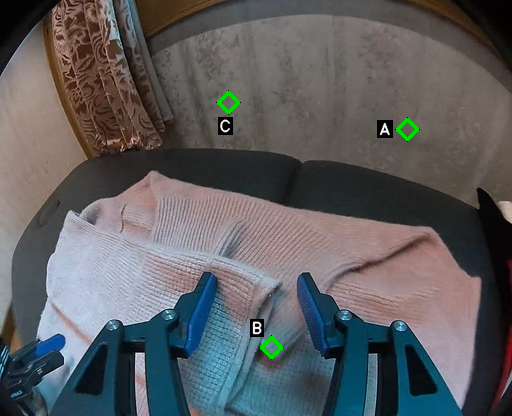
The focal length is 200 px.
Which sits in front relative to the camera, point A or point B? Point B.
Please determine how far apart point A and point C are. 40.0 cm.
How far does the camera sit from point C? 40.4 cm.
